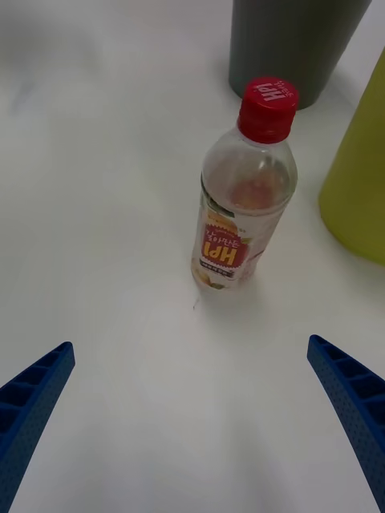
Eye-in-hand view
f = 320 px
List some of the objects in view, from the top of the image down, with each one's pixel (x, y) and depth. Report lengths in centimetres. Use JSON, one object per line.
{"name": "dark gray cup", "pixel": [300, 42], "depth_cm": 39.5}
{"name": "plastic bottle", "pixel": [249, 176], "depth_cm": 19.5}
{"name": "yellow-green cup", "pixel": [352, 195], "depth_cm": 32.4}

